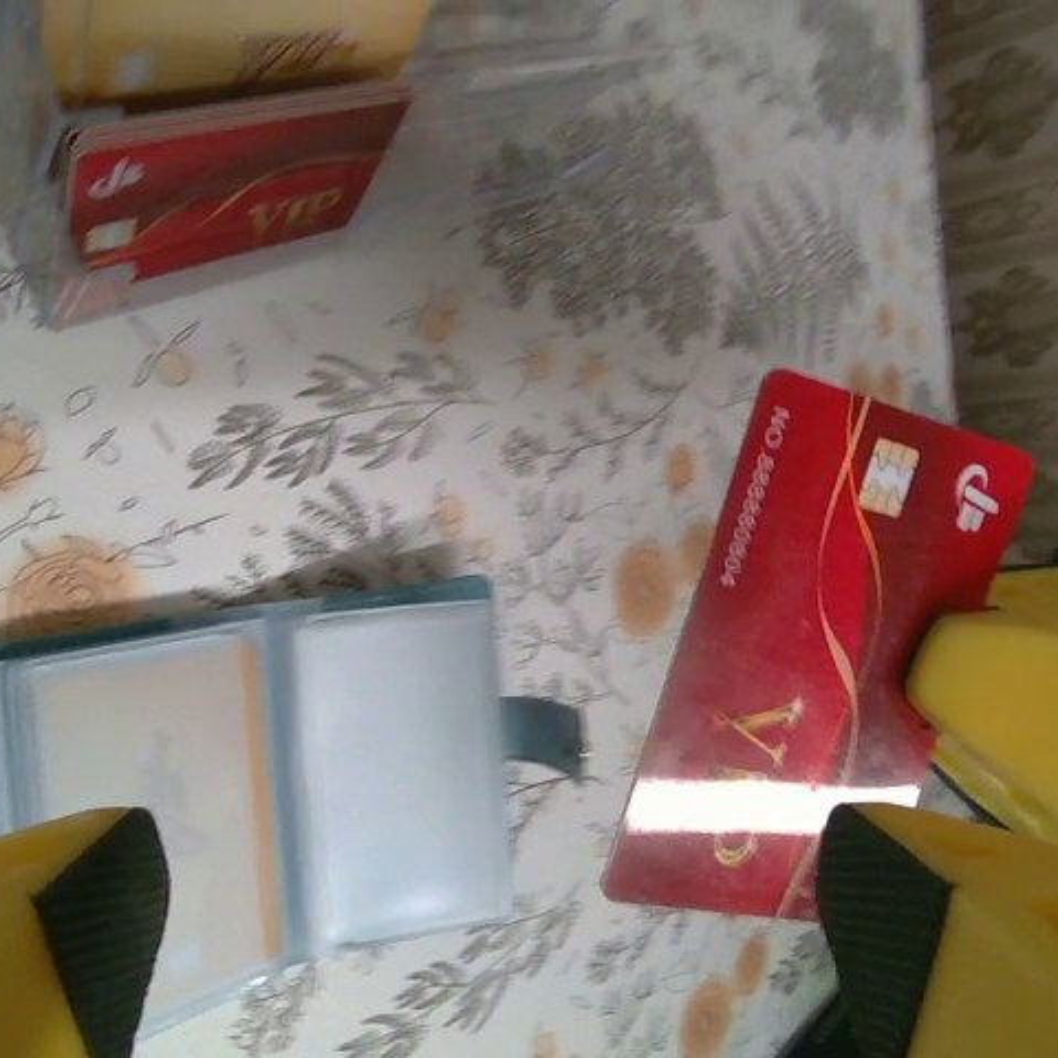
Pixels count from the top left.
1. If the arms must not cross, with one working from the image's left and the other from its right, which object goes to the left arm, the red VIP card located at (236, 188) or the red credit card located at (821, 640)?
the red VIP card
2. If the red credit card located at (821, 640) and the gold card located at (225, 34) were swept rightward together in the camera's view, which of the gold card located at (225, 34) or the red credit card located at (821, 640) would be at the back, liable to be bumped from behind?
the gold card
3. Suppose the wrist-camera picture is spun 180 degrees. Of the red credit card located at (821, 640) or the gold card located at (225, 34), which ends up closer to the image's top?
the red credit card
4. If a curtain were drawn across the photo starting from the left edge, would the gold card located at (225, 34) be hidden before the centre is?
yes
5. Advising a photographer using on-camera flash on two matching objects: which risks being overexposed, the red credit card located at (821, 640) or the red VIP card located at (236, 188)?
the red credit card
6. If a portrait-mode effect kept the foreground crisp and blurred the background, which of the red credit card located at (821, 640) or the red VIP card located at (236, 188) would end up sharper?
the red credit card
